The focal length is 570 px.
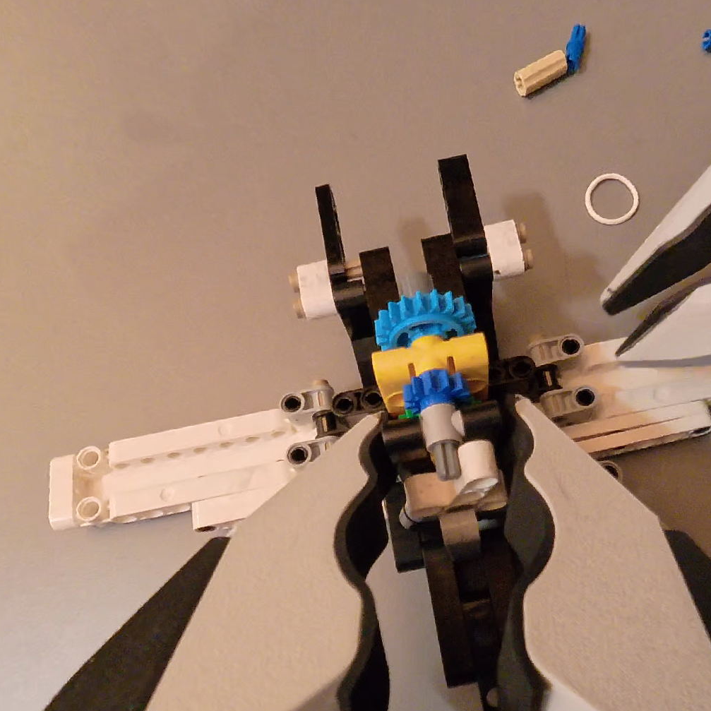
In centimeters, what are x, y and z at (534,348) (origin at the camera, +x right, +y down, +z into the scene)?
(5.1, -0.1, 15.9)

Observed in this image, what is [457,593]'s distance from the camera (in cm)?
12.3

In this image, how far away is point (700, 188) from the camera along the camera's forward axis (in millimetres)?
133

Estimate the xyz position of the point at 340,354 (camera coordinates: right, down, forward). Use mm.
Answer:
(-3, 3, 188)

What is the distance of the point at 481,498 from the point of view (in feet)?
0.38

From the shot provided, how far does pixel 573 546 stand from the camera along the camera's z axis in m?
0.08

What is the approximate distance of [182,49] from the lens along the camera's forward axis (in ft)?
0.79

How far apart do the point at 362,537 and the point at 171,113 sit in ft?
0.60

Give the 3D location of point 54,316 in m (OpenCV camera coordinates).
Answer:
(-0.096, -0.008, 0.213)

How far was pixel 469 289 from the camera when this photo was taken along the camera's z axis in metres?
0.15

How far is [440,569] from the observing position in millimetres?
125

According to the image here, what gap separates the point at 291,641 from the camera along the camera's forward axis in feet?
0.24

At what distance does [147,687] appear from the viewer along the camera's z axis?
68mm
